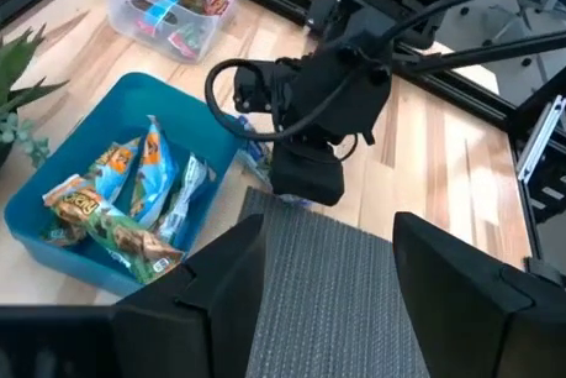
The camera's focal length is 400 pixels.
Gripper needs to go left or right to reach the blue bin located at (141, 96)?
left
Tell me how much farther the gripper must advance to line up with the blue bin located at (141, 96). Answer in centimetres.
30.1
